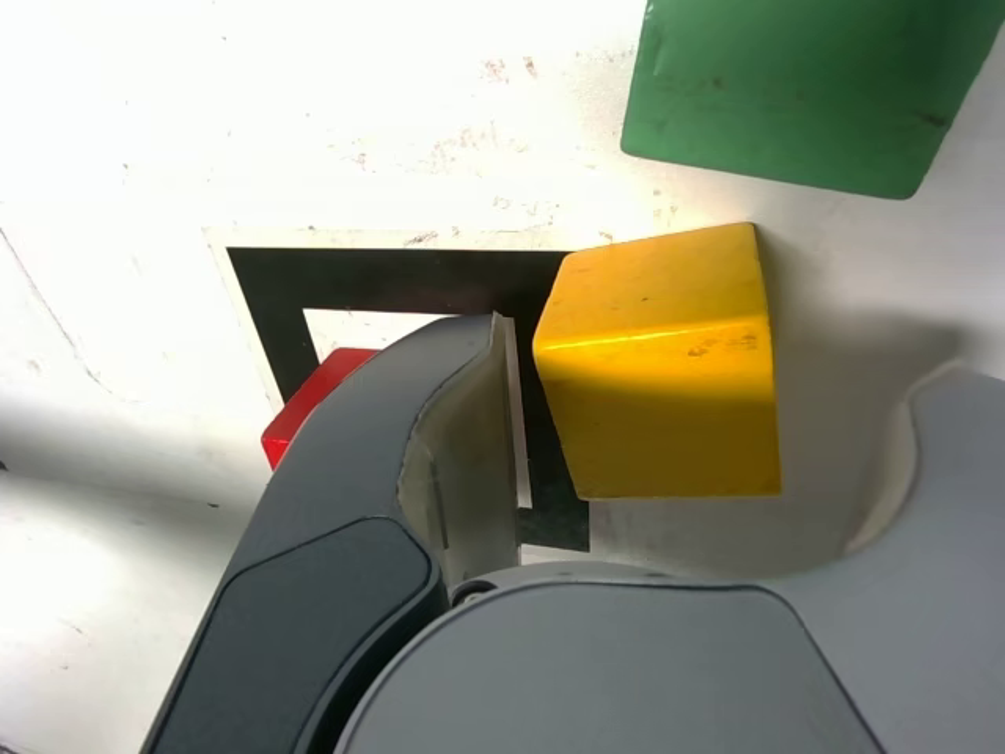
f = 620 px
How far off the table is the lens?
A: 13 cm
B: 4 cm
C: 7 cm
A
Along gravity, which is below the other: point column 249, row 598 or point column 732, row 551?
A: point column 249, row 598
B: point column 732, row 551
B
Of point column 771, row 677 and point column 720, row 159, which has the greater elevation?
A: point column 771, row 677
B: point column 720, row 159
A
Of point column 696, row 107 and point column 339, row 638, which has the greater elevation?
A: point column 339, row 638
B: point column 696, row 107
A
